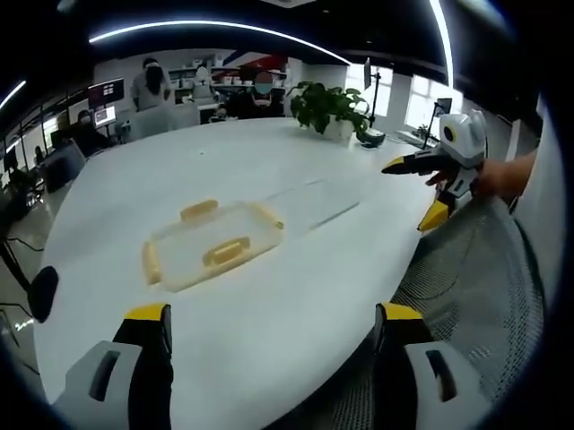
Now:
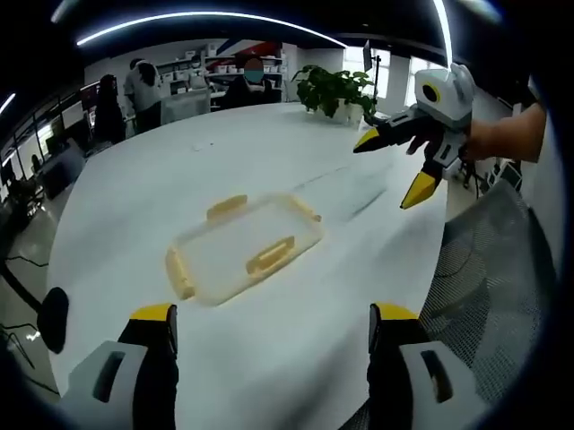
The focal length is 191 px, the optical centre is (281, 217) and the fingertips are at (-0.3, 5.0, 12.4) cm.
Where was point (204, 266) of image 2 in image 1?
[172, 258]
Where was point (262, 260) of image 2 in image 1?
[217, 254]
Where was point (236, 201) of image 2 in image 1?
[207, 205]
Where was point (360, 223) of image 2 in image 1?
[323, 232]
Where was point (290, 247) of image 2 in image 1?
[245, 247]
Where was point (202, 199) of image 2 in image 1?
[181, 202]
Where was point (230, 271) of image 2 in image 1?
[191, 264]
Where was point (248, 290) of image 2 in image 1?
[206, 282]
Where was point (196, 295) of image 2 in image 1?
[162, 281]
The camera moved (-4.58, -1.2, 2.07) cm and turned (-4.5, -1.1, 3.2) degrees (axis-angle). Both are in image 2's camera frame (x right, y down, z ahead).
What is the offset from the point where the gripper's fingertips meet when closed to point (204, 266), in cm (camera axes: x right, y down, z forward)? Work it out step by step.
In image 1: (172, 258)
Lens distortion: too large to triangulate
Depth: about 20.1 cm
Right of the camera: about -8.9 cm
Down from the camera: about 5.6 cm
Offset = (right, down, depth) - fingertips = (-8.9, 5.6, 20.1) - (-0.3, 5.0, 12.4) = (-8.6, 0.6, 7.7) cm
Between the fingers? no
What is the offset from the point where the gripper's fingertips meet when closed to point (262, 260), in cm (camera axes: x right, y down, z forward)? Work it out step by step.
In image 1: (217, 254)
Lens distortion: too large to triangulate
Depth: about 17.8 cm
Right of the camera = (x - centre x) * depth / focal length = (262 - 281) * 17.8 / 191 = -1.8 cm
Down from the camera = (y - centre y) * depth / focal length = (260 - 217) * 17.8 / 191 = 4.0 cm
Offset = (right, down, depth) - fingertips = (-1.8, 4.0, 17.8) - (-0.3, 5.0, 12.4) = (-1.5, -1.0, 5.4) cm
Between the fingers? no
